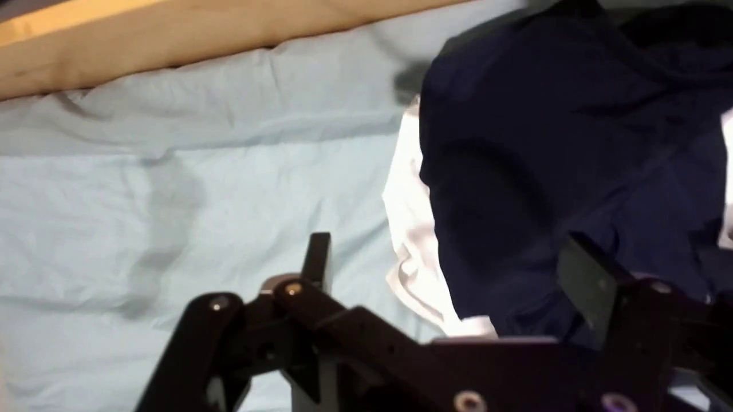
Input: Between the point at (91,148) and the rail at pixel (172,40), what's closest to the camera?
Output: rail at pixel (172,40)
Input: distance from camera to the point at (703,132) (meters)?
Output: 0.258
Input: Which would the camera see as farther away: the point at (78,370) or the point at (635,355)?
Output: point at (78,370)
